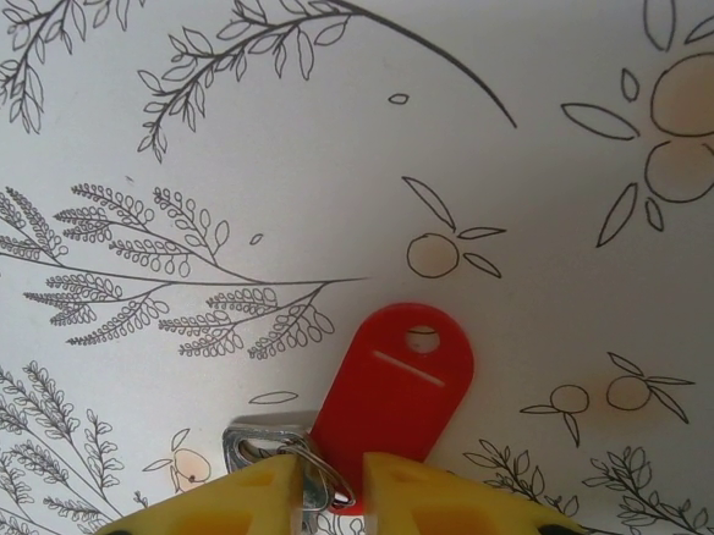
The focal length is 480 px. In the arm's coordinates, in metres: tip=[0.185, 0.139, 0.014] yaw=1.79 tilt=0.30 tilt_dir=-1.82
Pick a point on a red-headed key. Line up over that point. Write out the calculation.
Red-headed key: pixel (394, 396)
Going straight down, the gripper lands at: (333, 470)
Offset right in the picture ≈ 0.011 m
Offset up in the picture ≈ 0.017 m
Picture right, in the arm's axes = (cos(yaw), sin(yaw)) = (cos(1.79), sin(1.79)) = (-0.217, 0.976)
Picture up, in the arm's axes = (-sin(yaw), cos(yaw)) = (-0.976, -0.217)
Move = offset right × picture right + offset up × picture up = 0.011 × (-0.217, 0.976) + 0.017 × (-0.976, -0.217) = (-0.019, 0.007) m
New position = tip + move = (0.185, 0.139) + (-0.019, 0.007) = (0.166, 0.146) m
Distance to move = √((-0.019)² + 0.007²) = 0.02025 m
Lined up before moving (within 0.02 m)? 0.02025 ≥ 0.02, so no
